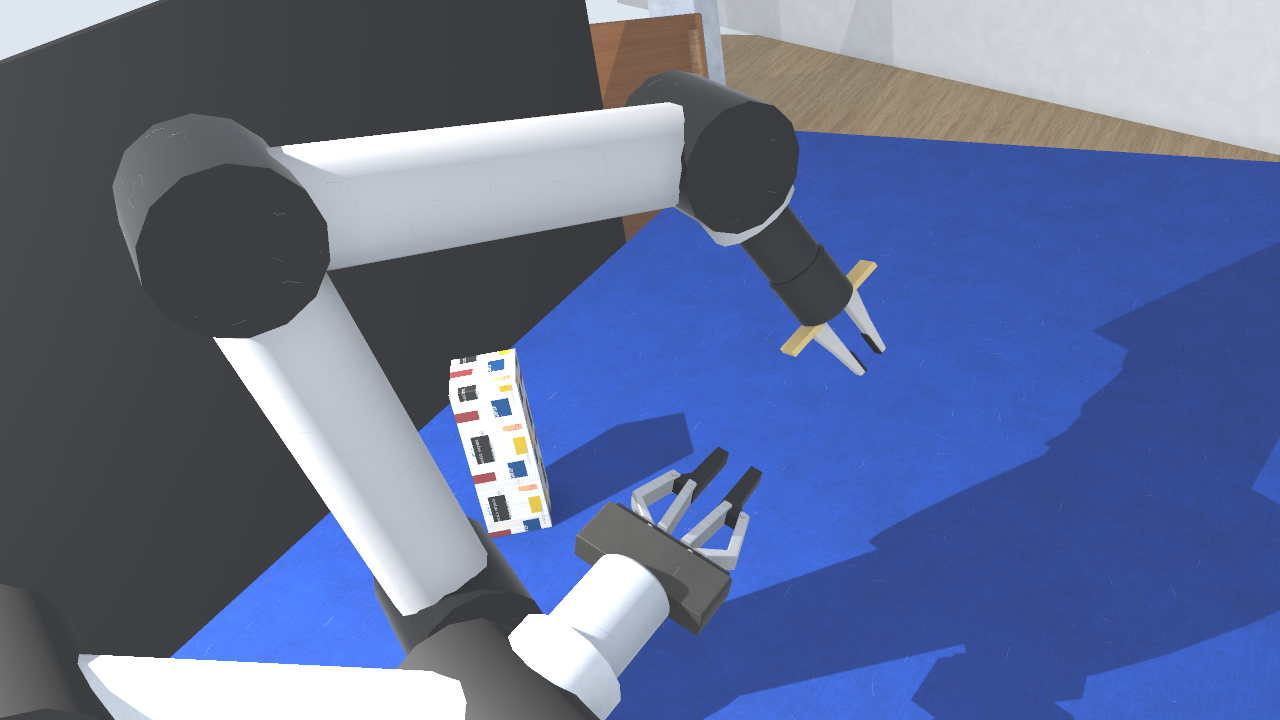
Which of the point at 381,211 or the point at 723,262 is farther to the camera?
the point at 723,262

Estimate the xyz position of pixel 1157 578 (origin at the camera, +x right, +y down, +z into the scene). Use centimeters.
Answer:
(46.6, 19.7, 98.7)

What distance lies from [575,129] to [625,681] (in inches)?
19.37

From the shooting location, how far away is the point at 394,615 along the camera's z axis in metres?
0.858

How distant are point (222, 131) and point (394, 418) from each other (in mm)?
217

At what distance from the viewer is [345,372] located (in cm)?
70.9

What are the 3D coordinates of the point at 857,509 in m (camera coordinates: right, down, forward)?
(0.222, 0.153, 1.121)

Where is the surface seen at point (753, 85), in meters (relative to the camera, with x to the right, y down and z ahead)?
(0.478, -1.156, 4.614)

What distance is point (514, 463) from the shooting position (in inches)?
44.01

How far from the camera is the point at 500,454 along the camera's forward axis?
1.110 m

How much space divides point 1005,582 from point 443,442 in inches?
26.22

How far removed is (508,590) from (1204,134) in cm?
347.2

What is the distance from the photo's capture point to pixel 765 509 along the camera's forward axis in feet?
3.746

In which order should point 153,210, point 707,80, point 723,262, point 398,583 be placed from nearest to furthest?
point 153,210
point 398,583
point 707,80
point 723,262

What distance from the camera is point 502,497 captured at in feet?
3.737

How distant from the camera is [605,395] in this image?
4.472 ft

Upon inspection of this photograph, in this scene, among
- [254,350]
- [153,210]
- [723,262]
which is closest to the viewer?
[153,210]

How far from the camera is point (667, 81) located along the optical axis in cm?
89.0

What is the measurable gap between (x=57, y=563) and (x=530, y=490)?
0.633 meters

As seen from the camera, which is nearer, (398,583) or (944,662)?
(398,583)

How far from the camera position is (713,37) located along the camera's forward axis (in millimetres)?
3937

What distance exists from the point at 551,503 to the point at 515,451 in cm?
11.5

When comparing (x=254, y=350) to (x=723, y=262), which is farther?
(x=723, y=262)
